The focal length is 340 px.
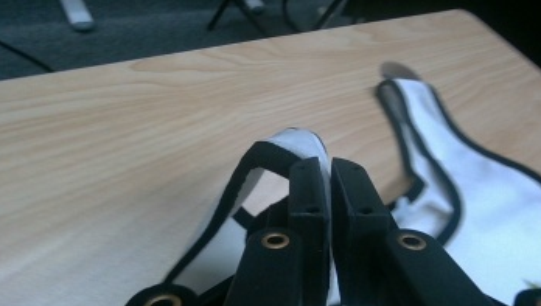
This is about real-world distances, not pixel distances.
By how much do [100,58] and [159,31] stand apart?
0.865 feet

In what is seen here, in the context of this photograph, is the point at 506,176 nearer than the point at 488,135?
Yes

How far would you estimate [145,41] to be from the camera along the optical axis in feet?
4.285

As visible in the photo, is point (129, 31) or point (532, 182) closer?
point (532, 182)

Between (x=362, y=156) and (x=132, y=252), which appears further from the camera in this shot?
(x=362, y=156)

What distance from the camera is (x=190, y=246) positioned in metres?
0.178

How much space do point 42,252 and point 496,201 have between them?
290 mm

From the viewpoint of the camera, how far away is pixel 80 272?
6.41 inches

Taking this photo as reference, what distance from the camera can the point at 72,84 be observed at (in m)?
0.226

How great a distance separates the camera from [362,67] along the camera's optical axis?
0.325 metres

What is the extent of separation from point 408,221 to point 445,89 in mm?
186

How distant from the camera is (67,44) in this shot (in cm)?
120.0

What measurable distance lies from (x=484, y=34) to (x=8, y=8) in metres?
1.474

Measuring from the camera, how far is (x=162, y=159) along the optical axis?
0.689ft

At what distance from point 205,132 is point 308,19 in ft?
5.146

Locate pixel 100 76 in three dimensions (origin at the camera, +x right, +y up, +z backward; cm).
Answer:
(-11.5, 5.1, -23.6)

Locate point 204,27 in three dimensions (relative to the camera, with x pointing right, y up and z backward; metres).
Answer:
(-0.274, 0.527, -1.440)

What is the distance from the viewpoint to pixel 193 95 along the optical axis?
0.811ft

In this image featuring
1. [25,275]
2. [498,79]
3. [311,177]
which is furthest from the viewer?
[498,79]

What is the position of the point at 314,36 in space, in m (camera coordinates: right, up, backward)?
(0.044, 0.116, -0.335)

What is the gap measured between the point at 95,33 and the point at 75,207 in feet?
4.245

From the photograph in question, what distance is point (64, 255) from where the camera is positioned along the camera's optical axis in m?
0.165

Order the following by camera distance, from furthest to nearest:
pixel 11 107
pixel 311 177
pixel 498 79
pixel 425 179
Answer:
pixel 498 79, pixel 425 179, pixel 11 107, pixel 311 177
